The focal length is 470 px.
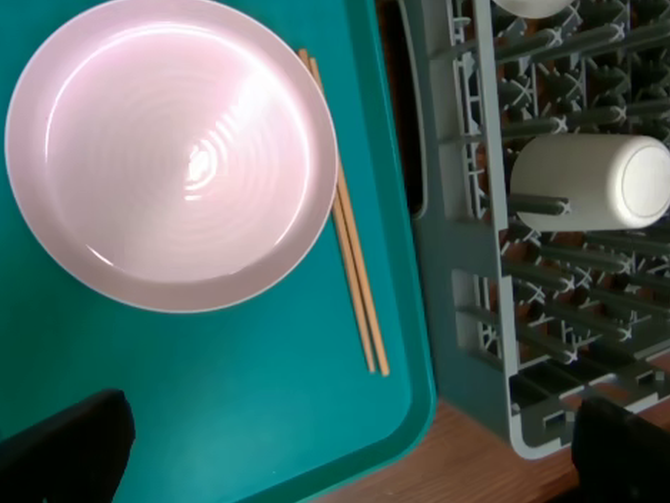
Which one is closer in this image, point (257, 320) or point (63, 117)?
point (63, 117)

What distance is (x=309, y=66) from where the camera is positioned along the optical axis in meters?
0.31

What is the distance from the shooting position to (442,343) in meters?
0.35

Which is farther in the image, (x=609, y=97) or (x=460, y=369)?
(x=609, y=97)

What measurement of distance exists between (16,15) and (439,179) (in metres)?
0.26

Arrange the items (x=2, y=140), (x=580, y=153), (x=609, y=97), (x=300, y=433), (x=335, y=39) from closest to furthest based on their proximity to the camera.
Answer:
(x=2, y=140) → (x=580, y=153) → (x=335, y=39) → (x=300, y=433) → (x=609, y=97)

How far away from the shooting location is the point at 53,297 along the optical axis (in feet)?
0.94

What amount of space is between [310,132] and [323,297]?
4.67 inches

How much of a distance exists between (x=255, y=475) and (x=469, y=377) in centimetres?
17.4

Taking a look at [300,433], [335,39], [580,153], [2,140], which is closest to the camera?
[2,140]

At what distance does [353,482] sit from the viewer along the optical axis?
375 mm

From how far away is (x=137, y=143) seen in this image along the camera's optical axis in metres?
0.28

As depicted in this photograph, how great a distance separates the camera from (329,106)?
323 mm

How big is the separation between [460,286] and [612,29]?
0.19 meters

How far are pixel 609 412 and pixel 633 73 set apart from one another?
41.4 centimetres

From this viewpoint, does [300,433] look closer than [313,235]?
No

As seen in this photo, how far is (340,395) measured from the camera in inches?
14.15

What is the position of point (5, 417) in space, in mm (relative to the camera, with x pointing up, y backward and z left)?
(-101, -288, 200)

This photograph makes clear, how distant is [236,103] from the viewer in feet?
0.98

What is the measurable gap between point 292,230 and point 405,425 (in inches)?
7.44

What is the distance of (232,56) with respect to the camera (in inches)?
11.45

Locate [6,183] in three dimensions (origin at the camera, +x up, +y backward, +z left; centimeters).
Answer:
(3.9, -27.0, 18.7)

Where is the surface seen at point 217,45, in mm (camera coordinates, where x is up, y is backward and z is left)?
(127, -287, 72)
